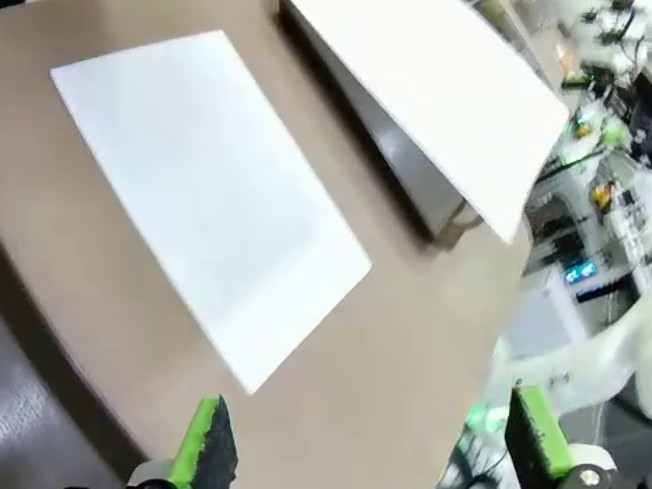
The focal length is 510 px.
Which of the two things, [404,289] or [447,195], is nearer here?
[404,289]

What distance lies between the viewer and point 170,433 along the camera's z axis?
0.322 metres

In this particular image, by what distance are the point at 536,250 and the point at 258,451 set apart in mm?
2003

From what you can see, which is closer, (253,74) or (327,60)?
(253,74)

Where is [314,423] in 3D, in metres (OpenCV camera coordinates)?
(-0.010, 0.153, 0.414)

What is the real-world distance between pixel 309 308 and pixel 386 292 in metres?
0.120

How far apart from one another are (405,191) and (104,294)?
0.376 metres

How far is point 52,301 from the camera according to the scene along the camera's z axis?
29.5 cm

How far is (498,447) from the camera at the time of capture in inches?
32.27

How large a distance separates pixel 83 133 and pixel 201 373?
7.91 inches

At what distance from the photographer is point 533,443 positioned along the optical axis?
10.8cm

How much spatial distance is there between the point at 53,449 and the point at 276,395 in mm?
188

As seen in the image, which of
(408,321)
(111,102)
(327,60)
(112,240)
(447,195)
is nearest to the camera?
(112,240)

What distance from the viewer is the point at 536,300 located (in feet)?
6.405

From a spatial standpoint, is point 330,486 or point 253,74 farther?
point 253,74

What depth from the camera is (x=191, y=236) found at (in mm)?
393

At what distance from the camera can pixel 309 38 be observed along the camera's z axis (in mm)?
583

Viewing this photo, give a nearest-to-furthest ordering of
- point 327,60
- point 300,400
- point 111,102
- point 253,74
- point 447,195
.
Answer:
1. point 111,102
2. point 300,400
3. point 253,74
4. point 327,60
5. point 447,195

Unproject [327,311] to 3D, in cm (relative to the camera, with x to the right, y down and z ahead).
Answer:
(0.1, 6.3, 47.2)

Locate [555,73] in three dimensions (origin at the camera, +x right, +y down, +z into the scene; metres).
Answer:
(1.006, -0.752, 1.981)

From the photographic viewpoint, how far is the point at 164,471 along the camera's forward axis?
4.12 inches

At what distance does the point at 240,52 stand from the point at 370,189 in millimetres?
217

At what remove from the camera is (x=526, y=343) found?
205.6cm
